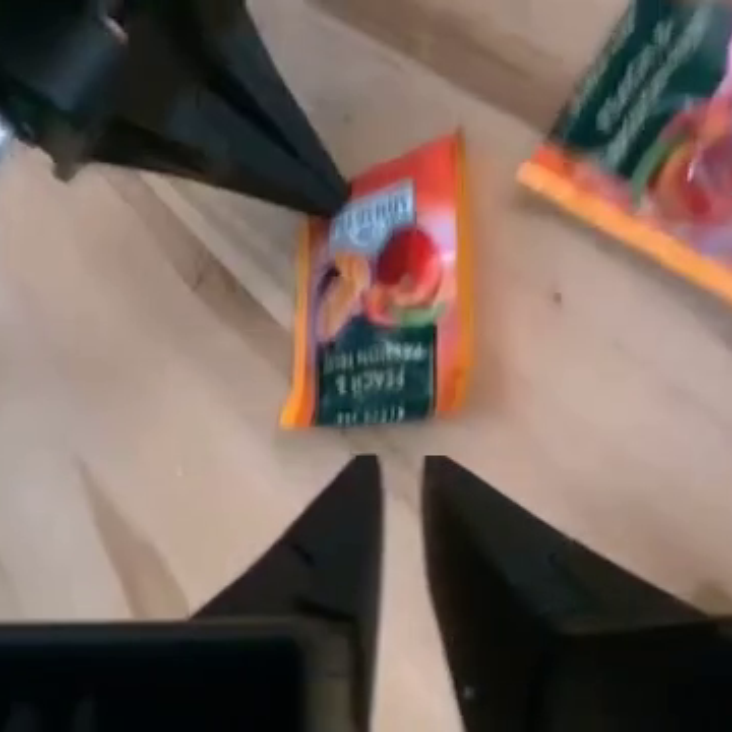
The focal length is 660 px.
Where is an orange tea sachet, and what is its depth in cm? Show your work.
Position in the image: (383, 297)
Edges: (377, 167), (377, 423)
Size in pixels = 423 - 167 = 256 px
Physical size ≈ 7.7 cm
Distance = focal length · physical size / size in pixels = 660 · 7.7 / 256 = 19.9 cm
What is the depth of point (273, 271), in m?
0.221
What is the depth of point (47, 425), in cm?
29.2
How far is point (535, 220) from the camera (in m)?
0.168
